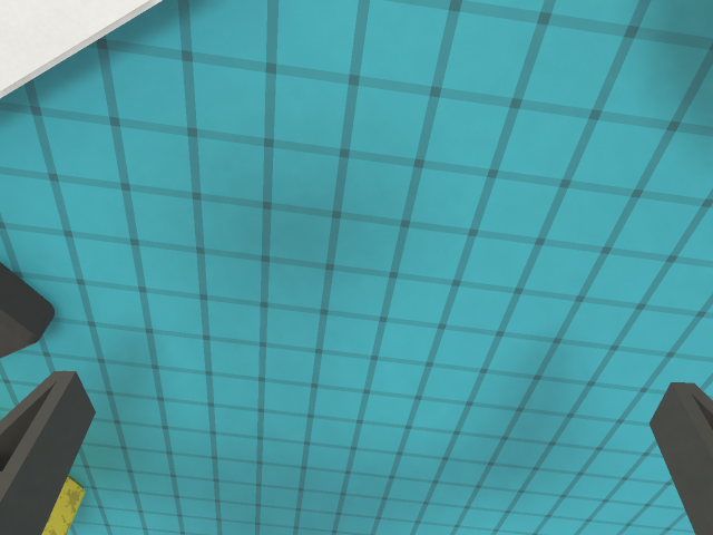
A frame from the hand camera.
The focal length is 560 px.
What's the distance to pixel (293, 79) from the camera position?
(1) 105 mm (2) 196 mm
(1) 105 mm

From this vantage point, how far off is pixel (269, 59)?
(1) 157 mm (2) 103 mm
(2) 103 mm

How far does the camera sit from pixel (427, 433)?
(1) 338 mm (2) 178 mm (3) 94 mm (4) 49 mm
(2) 178 mm

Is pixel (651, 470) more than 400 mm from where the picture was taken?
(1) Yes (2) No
(2) No

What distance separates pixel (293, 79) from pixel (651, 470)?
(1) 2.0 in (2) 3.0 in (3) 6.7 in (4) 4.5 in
(3) 6.7 in

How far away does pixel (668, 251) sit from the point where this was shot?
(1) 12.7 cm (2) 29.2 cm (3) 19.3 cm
(1) 12.7 cm

